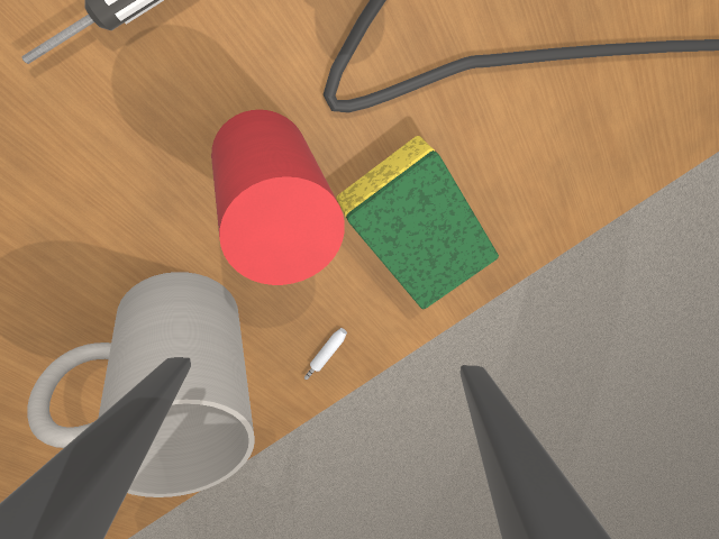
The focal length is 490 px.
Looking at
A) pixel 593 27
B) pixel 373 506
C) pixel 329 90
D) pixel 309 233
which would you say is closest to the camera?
pixel 309 233

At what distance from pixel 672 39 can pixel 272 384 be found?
368 millimetres

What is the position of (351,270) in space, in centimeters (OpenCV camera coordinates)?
(-0.6, 0.0, 34.8)

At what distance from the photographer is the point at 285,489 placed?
1.657 meters

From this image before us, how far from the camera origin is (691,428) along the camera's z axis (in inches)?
89.95

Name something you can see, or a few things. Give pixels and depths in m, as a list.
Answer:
- mug [212, 380]: 0.248 m
- screwdriver [98, 14]: 0.211 m
- plug [327, 352]: 0.376 m
- sponge [418, 222]: 0.302 m
- cylinder [272, 200]: 0.204 m

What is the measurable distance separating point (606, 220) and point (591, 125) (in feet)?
0.297

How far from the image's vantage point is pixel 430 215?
30.1cm

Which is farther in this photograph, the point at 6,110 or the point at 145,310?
the point at 145,310

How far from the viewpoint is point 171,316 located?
276 mm

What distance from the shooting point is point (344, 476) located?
171.2 centimetres

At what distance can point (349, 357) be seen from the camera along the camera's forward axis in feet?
1.310

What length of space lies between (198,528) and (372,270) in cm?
165.1

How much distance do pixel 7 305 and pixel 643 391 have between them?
7.165 feet

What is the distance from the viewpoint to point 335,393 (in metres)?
0.420

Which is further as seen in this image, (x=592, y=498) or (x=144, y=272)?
(x=592, y=498)

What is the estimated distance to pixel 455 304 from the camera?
39.8 centimetres

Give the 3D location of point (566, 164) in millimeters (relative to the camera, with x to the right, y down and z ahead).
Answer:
(147, -74, 348)
